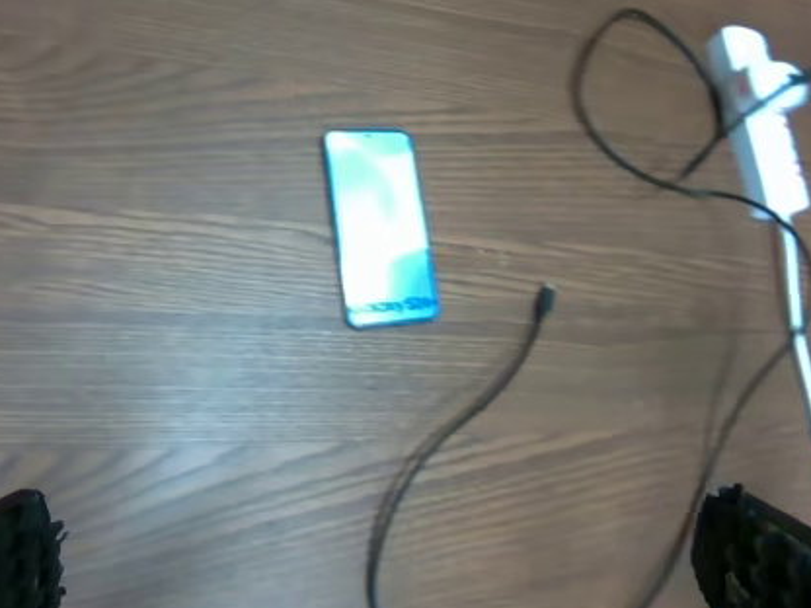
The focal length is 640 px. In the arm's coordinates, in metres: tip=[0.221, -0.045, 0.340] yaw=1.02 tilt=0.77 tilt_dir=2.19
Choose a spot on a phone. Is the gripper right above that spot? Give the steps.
Phone: at (373, 172)
Going straight down, the gripper lands at: (170, 469)
Error right in the picture ~ 0.136 m
Error up in the picture ~ 0.226 m
Picture right, in the arm's axes = (cos(yaw), sin(yaw)) = (cos(1.02), sin(1.02)) = (0.523, 0.852)
Picture up, in the arm's axes = (-sin(yaw), cos(yaw)) = (-0.852, 0.523)
Move = error right * picture right + error up * picture up = 0.136 * (0.523, 0.852) + 0.226 * (-0.852, 0.523) = (-0.121, 0.234) m
New position = tip + move = (0.221, -0.045) + (-0.121, 0.234) = (0.100, 0.189) m
Distance to move = sqrt((-0.121)**2 + 0.234**2) = 0.263 m
Lined up (within 0.02 m)? 0.263 >= 0.02, so no
